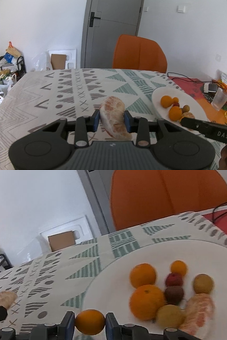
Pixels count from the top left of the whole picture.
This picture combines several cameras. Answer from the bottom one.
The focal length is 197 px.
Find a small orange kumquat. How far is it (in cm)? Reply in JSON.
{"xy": [90, 322], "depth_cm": 12.6}
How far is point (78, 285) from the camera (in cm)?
33.8
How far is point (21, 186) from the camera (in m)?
1.56
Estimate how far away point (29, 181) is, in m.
1.53
